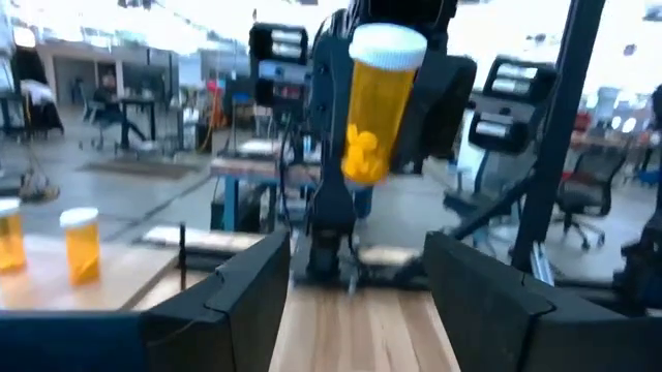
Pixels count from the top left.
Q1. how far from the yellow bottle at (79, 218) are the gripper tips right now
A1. Around 0.290 m, I'd say.

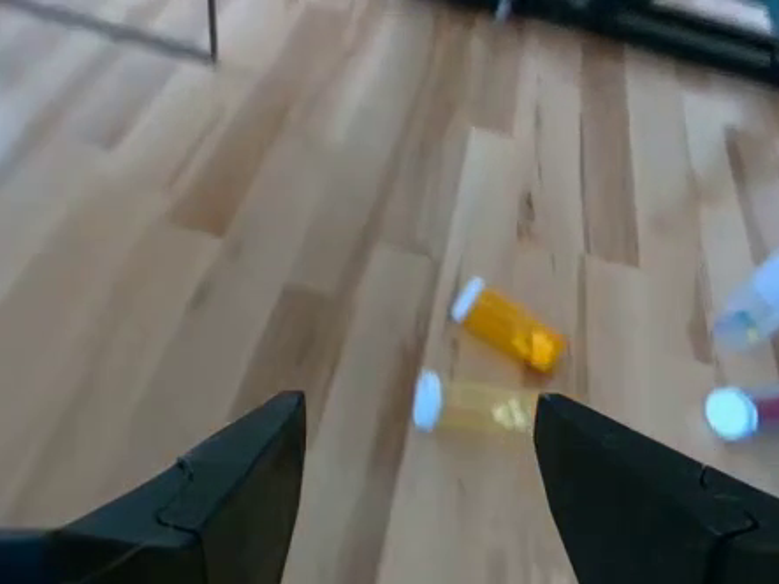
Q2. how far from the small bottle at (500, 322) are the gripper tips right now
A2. Around 0.219 m, I'd say.

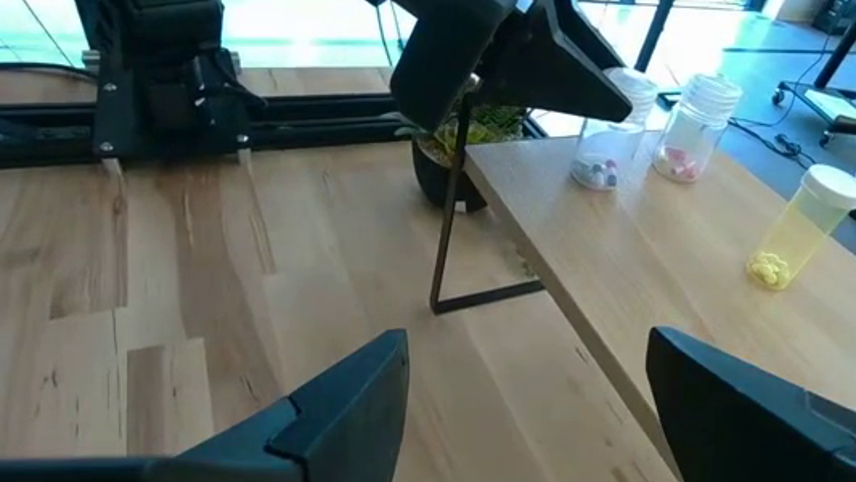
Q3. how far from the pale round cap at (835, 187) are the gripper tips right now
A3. Around 0.194 m, I'd say.

